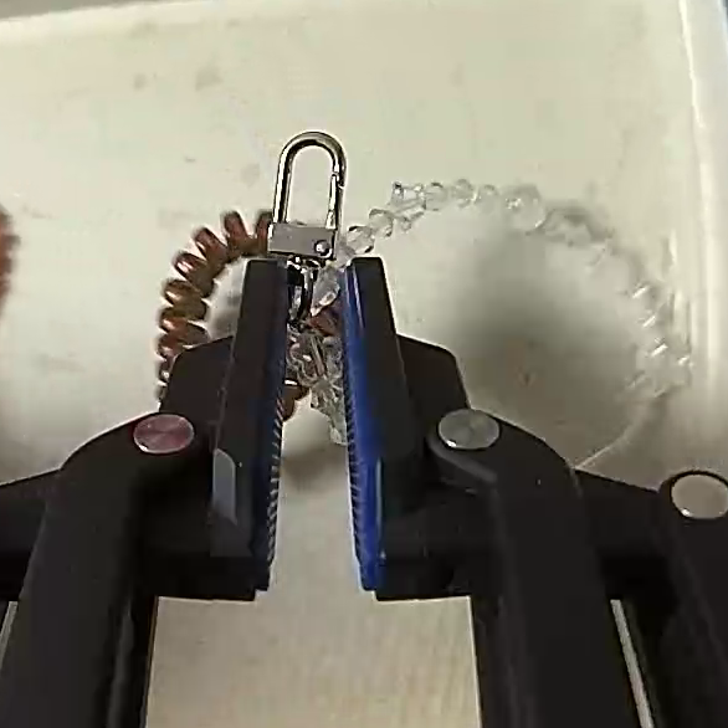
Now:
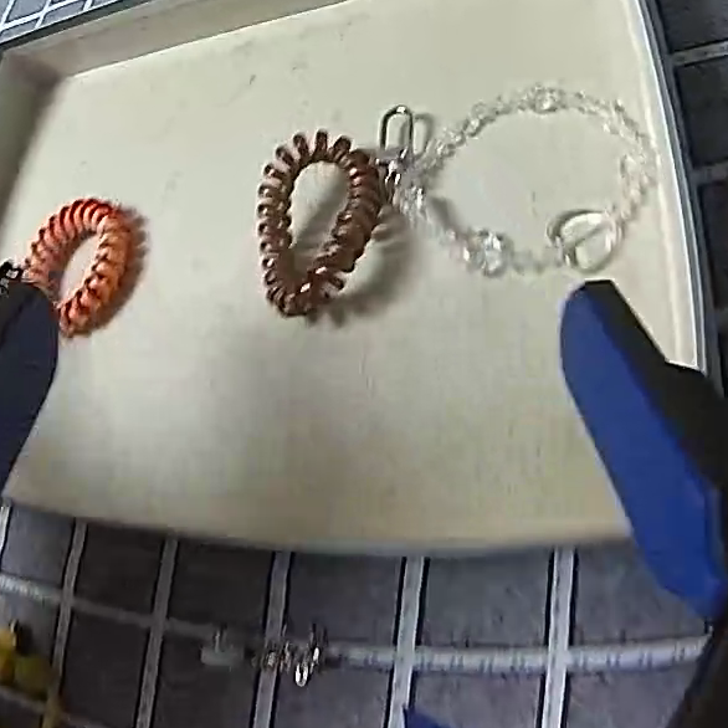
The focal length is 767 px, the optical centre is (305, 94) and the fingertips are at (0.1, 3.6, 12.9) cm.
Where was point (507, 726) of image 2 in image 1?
out of view
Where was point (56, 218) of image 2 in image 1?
out of view
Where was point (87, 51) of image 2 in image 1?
out of view
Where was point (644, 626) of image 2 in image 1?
out of view
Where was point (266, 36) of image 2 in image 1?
[175, 20]
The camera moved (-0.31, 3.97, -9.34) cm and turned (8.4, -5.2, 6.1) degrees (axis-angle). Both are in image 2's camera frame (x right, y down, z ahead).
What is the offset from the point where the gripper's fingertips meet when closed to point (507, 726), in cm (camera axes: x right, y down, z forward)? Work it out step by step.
Same point in image 1: out of view, so can't triangulate
Depth: about 13.3 cm
Right of the camera: about 4.9 cm
Down from the camera: about 15.3 cm
From the fingertips = (right, down, depth) - fingertips = (4.9, 15.3, 13.3) - (0.1, 3.6, 12.9) = (4.8, 11.7, 0.4) cm
Is that point where the fingertips would close? no
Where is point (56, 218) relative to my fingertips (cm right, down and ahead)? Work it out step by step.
Same point in image 1: out of view, so can't triangulate
Depth: about 29.5 cm
Right of the camera: about -10.1 cm
Down from the camera: about 5.0 cm
From the fingertips = (right, down, depth) - fingertips = (-10.1, 5.0, 29.5) - (0.1, 3.6, 12.9) = (-10.2, 1.4, 16.6) cm
Is that point where the fingertips would close? no
